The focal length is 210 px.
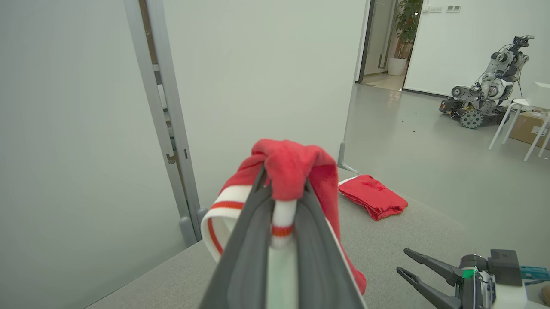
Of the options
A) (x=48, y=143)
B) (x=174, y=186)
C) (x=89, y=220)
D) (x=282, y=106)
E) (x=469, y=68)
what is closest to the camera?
(x=48, y=143)

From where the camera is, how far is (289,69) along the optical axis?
0.855 metres

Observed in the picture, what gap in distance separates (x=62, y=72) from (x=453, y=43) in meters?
4.486

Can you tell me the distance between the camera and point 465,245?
0.522 meters

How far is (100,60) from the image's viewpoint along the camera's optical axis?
1.535 ft

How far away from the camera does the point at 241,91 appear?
747 millimetres

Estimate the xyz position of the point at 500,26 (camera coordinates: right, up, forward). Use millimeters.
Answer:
(2993, 1602, 2580)

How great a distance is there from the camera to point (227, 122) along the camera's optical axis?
0.752 metres

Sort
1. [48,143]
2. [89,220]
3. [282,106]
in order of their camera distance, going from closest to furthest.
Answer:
[48,143] < [89,220] < [282,106]

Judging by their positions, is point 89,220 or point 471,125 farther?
point 471,125

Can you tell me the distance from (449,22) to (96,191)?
4620 mm

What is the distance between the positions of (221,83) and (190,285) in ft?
1.845

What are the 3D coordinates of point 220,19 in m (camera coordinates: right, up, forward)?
(-0.162, 0.383, 0.616)

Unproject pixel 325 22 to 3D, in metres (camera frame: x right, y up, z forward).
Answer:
(0.220, 0.543, 0.897)

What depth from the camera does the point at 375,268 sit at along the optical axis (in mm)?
457

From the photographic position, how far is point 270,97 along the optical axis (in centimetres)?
83.8

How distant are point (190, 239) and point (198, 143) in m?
0.393

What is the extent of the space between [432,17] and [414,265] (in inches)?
171.93

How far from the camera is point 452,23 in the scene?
3.107 meters

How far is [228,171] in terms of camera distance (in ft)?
2.717

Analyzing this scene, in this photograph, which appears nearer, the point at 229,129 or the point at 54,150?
the point at 54,150

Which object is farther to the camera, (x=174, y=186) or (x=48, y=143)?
(x=174, y=186)

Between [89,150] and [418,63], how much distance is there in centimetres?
444.3
